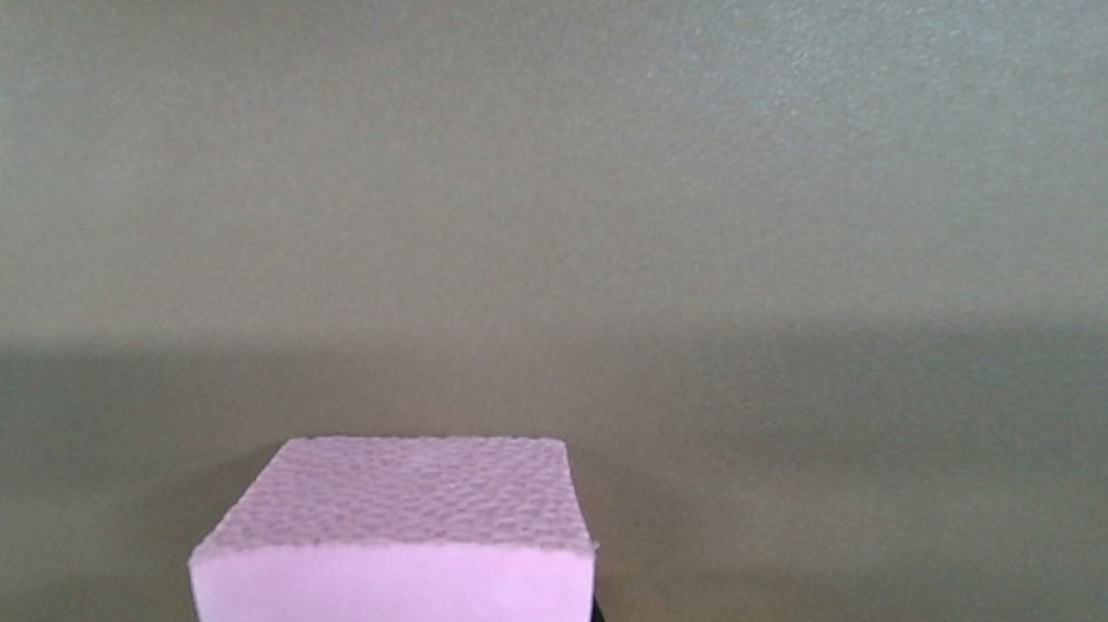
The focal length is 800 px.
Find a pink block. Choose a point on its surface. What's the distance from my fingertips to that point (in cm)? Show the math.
Where the fingertips would meet: pixel (416, 590), depth ≈ 16.4 cm
Pink block: pixel (392, 586), depth ≈ 11.5 cm
Forward = object depth - fingertip depth = 11.5 - 16.4 = -4.9 cm
Right of the fingertips ≈ 0.0 cm
Down from the fingertips ≈ -1.9 cm
Straight-line distance = sqrt(forward^2 + right^2 + down^2) = sqrt((-4.9)^2 + 0.0^2 + (-1.9)^2) = 5.3 cm
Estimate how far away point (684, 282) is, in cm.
16.8
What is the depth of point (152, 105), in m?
0.170
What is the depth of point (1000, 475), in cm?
16.8
